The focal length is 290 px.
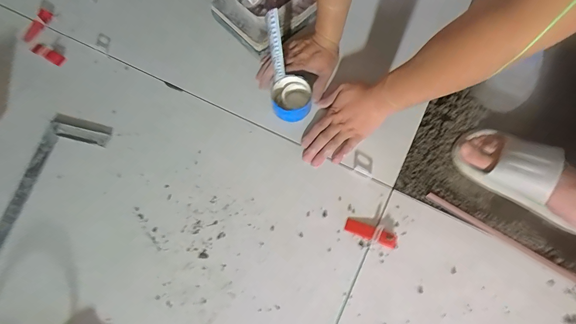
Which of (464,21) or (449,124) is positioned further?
(449,124)

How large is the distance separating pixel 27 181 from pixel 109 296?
268 mm

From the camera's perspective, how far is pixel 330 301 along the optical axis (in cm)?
45.4

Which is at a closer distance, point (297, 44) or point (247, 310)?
point (247, 310)

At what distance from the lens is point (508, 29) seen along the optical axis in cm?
24.3

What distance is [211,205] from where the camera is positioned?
505 millimetres

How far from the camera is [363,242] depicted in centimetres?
47.6

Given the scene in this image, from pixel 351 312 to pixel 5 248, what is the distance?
58.8 centimetres

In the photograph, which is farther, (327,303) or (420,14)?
(420,14)

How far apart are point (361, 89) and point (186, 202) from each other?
0.362m

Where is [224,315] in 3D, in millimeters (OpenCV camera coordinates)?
(-100, 243, 454)

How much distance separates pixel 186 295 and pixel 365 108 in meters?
0.430

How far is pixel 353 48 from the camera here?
0.724m

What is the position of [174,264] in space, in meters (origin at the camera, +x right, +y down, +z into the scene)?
(-0.190, 0.172, 0.480)

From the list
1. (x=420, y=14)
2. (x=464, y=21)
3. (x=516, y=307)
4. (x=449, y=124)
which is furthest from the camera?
(x=420, y=14)

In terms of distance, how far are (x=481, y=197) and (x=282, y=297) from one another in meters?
0.379

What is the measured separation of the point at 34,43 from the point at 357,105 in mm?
700

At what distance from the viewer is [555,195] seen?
0.435 m

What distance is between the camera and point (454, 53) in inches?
11.62

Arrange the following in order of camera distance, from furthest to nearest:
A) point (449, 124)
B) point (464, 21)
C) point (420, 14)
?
point (420, 14)
point (449, 124)
point (464, 21)

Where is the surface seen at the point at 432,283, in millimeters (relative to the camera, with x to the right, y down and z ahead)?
(229, 193, 452)

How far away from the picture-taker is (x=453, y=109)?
0.528m

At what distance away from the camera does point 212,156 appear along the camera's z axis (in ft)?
1.766
